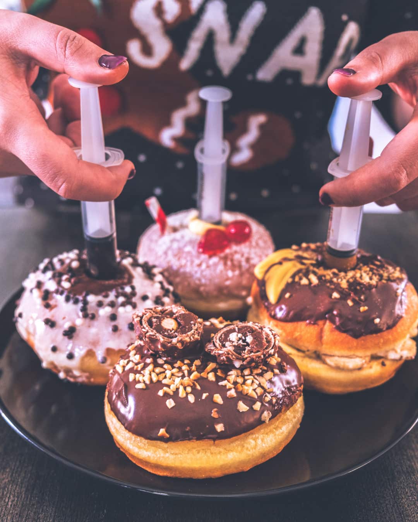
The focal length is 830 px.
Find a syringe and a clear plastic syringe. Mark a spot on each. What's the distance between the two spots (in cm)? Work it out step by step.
Syringe: pixel (342, 168), depth ≈ 37.9 cm
Clear plastic syringe: pixel (95, 209), depth ≈ 39.6 cm
Offset in the image plane ≈ 11.7 cm
Depth offset = 39.6 − 37.9 = 1.7 cm
Distance = √(offset in the image plane² + depth offset²) = √(11.7² + 1.7²) = 11.8 cm
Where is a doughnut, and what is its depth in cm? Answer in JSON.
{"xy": [203, 398], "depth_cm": 35.5}
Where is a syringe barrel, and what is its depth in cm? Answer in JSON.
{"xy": [211, 183], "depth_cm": 47.6}
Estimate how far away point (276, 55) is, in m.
0.52
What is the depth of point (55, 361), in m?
0.41
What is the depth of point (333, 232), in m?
0.41
